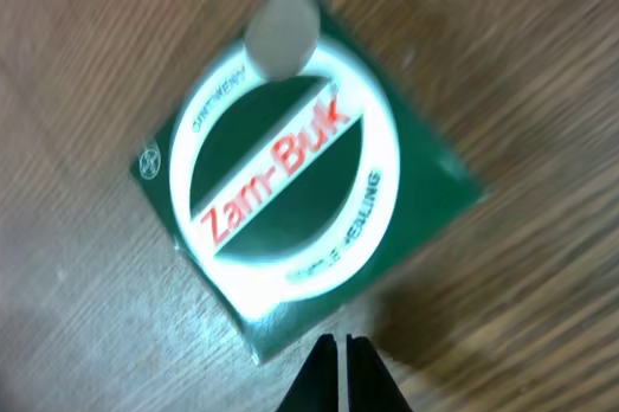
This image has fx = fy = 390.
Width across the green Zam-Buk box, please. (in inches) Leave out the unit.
2.4
